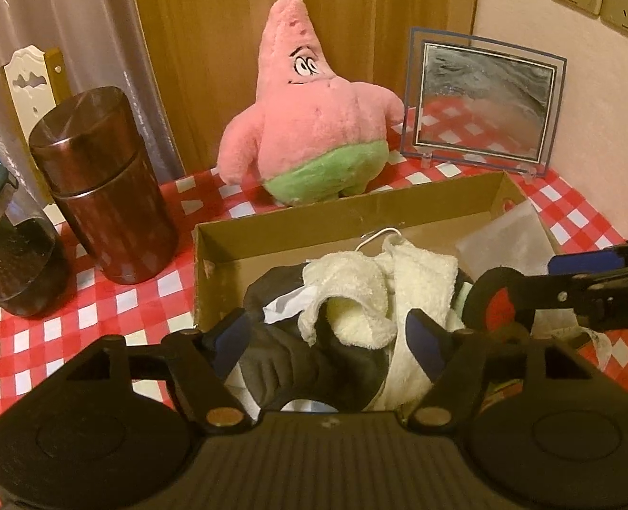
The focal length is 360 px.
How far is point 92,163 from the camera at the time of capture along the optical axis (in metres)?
0.256

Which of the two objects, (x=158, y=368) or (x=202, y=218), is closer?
(x=158, y=368)

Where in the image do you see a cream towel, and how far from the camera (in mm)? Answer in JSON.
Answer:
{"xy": [377, 280], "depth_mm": 230}

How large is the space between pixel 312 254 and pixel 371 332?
171 mm

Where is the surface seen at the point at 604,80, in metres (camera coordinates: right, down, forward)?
(0.376, -0.218, 0.299)

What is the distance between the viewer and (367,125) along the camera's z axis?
35.7 centimetres

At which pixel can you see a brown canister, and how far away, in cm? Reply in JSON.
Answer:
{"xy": [105, 194], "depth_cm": 28.0}

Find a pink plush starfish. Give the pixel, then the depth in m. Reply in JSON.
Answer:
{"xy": [310, 118], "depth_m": 0.332}

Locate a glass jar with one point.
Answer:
(5, 251)

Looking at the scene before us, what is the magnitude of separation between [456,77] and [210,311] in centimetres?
39.4

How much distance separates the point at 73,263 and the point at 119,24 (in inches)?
37.72

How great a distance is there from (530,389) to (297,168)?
320mm

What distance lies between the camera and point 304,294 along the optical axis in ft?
0.799

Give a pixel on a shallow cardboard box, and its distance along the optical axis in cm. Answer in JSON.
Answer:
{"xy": [339, 218], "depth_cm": 35.8}

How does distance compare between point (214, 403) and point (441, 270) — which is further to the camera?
point (441, 270)

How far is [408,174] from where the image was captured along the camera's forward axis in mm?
448

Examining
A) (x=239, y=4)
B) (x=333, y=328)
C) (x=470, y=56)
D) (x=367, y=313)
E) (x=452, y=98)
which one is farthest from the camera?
(x=452, y=98)

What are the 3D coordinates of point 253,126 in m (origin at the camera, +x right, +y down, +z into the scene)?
(-0.063, -0.130, 0.343)

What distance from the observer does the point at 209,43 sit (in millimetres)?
354

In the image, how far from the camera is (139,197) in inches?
12.45

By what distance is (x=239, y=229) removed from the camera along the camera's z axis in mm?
343

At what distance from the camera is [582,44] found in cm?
30.4
